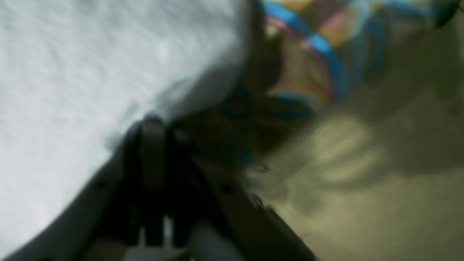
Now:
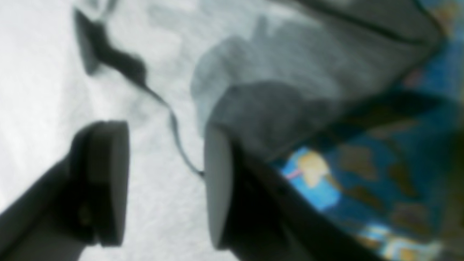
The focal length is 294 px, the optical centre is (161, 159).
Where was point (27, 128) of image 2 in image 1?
out of view
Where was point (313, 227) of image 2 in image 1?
on the gripper
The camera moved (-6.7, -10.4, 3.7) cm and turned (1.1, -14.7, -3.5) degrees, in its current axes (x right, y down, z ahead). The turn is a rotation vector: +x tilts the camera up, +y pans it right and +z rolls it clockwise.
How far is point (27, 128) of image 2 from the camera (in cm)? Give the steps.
Same point in image 1: out of view, so can't triangulate
Estimated depth ≈ 29.9 cm
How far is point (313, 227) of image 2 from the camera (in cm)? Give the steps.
Same point in image 1: it moves with the camera, so can't triangulate
Estimated depth ≈ 6.6 cm
